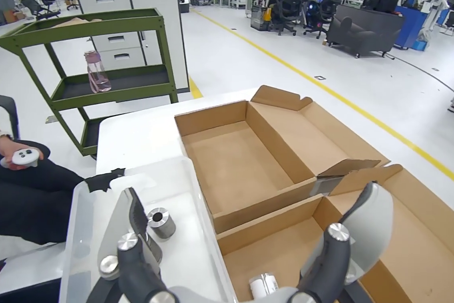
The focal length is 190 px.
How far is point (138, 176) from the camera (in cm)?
34.2
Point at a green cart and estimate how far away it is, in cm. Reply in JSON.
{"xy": [112, 24], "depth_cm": 78.5}
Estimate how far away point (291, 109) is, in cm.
61.7
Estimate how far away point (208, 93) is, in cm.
189.2
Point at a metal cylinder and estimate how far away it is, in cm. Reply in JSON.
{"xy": [161, 221], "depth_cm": 32.0}
